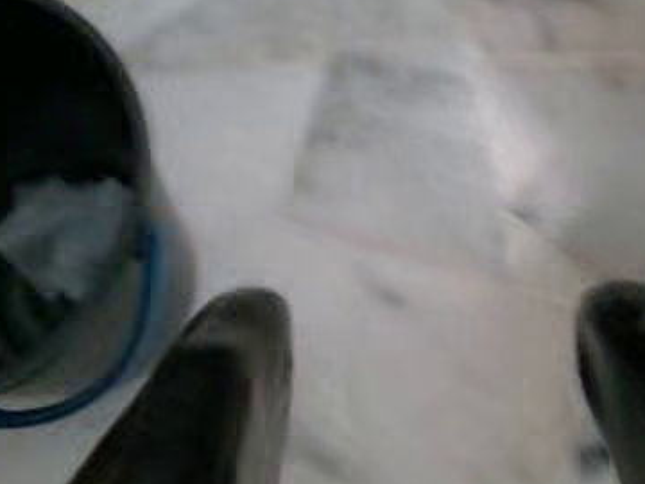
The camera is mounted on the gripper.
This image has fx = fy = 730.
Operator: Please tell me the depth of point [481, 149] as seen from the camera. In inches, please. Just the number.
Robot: 31.9
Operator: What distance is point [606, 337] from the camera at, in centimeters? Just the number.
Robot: 8.6
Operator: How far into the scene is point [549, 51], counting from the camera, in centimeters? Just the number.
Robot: 85.4
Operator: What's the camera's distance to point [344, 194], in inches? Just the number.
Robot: 31.0
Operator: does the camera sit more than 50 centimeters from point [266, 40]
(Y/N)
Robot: Y
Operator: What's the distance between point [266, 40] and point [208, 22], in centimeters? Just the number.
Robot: 7.0
